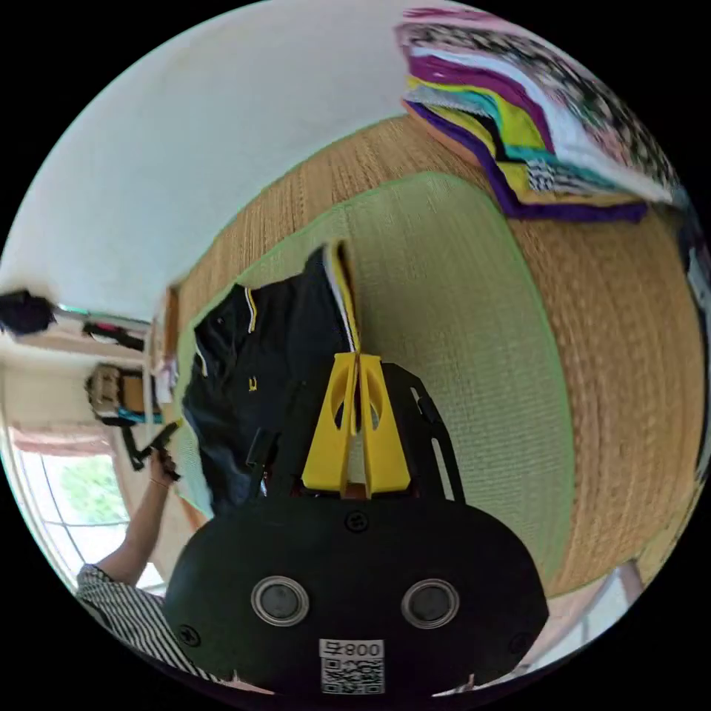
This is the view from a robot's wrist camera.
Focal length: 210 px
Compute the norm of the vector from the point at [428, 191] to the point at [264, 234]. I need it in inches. 14.6 inches
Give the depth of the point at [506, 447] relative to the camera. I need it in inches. 7.3 inches
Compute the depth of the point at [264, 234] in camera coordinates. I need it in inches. 16.0 inches
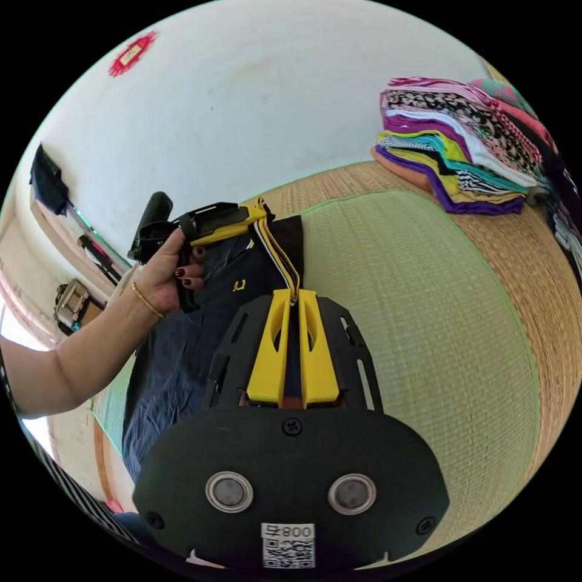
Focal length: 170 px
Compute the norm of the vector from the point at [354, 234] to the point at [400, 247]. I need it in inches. 3.5 inches
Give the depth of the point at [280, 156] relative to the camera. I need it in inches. 19.2 inches
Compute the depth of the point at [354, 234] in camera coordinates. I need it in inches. 11.6 inches
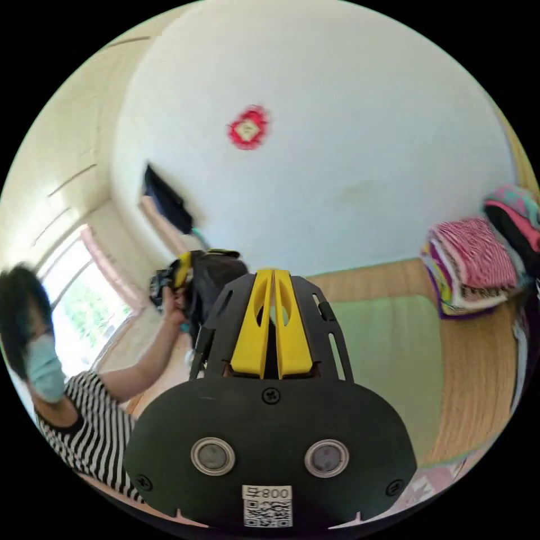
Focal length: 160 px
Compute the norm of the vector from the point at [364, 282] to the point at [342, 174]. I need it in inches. 19.9 inches
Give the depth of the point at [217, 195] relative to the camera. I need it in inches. 35.8 inches
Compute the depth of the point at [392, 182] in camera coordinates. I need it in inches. 18.7 inches
